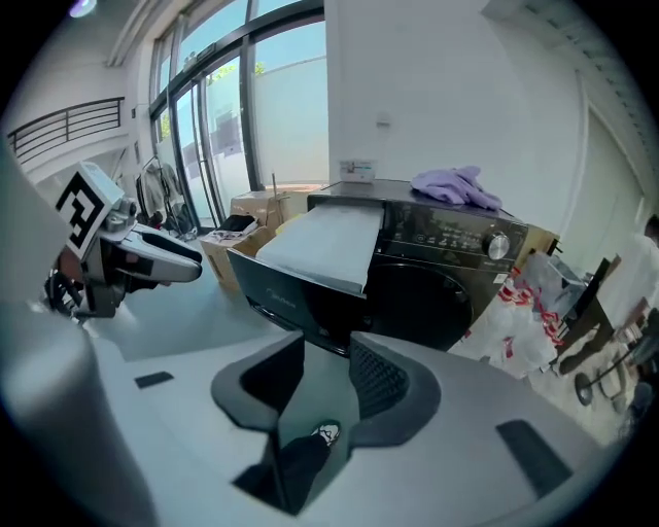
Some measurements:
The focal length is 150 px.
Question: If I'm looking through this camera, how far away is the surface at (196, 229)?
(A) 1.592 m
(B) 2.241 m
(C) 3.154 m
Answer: (B)

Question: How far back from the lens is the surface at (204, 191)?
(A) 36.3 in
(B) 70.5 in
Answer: (B)

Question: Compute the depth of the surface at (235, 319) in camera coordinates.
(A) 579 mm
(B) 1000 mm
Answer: (B)

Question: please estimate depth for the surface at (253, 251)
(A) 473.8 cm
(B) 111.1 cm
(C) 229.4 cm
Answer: (B)

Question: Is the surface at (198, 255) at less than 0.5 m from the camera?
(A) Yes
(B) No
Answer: (A)

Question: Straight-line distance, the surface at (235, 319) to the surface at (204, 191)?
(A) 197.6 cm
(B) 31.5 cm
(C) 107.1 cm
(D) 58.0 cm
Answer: (A)

